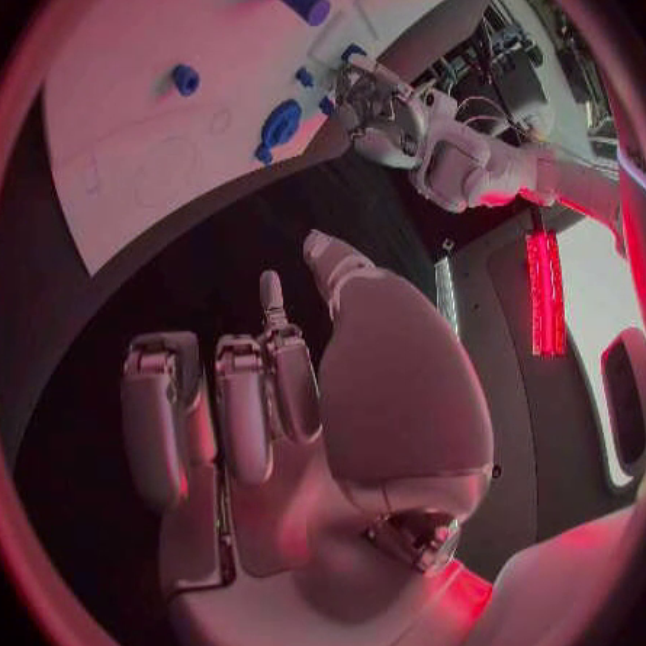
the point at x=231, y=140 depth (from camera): 6 inches
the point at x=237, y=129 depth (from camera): 6 inches
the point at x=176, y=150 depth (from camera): 4 inches
